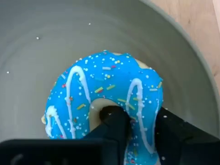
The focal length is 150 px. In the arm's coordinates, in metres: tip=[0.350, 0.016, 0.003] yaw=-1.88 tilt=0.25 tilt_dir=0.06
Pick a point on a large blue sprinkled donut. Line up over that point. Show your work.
Large blue sprinkled donut: at (105, 87)
Where the gripper would land: (138, 108)
Offset right in the image ≈ -0.019 m
Offset up in the image ≈ 0.019 m
Image right, in the arm's axes = (cos(yaw), sin(yaw)) = (cos(-1.88), sin(-1.88)) = (-0.304, -0.953)
Image up, in the arm's axes = (-sin(yaw), cos(yaw)) = (0.953, -0.304)
Move = offset right × image right + offset up × image up = -0.019 × (-0.304, -0.953) + 0.019 × (0.953, -0.304) = (0.024, 0.012) m
New position = tip + move = (0.350, 0.016) + (0.024, 0.012) = (0.374, 0.028) m
Distance to move = √(0.024² + 0.012²) = 0.027 m
Lined up already (within 0.02 m)? 0.027 ≥ 0.02, so no
